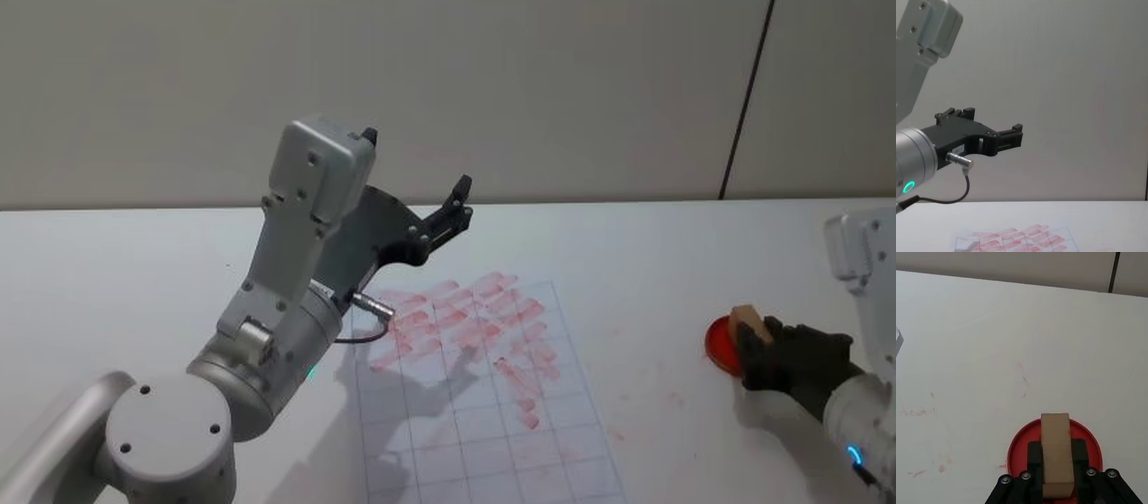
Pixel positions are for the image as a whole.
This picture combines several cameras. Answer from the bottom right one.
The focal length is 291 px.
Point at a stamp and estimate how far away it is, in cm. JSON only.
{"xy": [1056, 452], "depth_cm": 16.3}
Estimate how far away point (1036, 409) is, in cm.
24.2
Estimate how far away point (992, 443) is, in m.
0.22
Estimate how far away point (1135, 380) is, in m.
0.26
